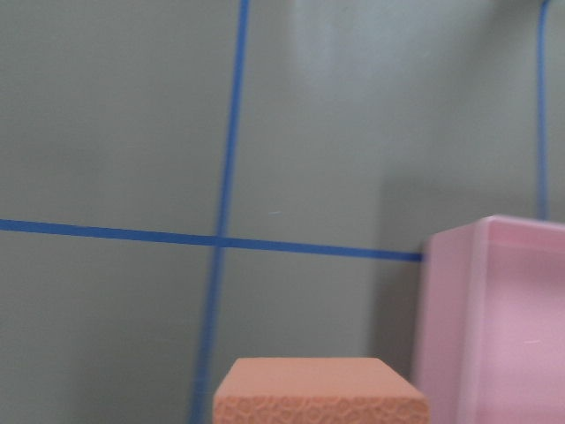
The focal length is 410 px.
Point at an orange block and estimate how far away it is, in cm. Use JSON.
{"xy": [263, 390], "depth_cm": 12.4}
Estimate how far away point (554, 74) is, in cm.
53.6
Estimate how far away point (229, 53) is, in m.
0.445
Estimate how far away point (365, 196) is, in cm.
46.2
